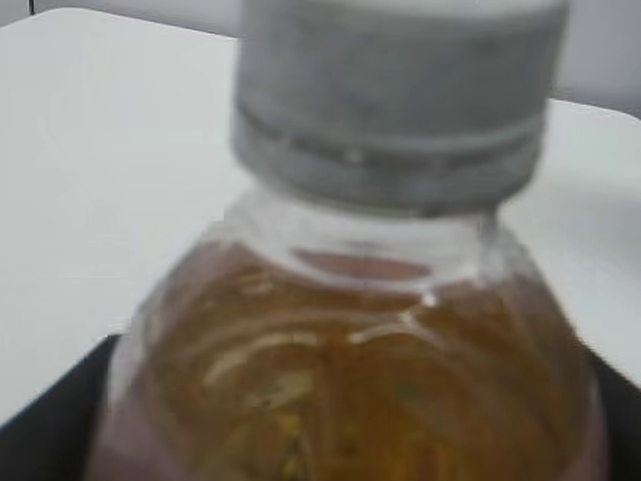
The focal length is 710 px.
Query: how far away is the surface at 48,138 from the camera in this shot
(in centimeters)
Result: 48.6 cm
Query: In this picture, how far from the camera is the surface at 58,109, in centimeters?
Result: 52.3 cm
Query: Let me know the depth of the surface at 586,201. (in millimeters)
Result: 468 mm
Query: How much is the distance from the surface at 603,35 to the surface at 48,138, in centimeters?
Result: 44.0 cm
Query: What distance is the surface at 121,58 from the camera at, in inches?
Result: 24.3 in
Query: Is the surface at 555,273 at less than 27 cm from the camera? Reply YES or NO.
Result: NO
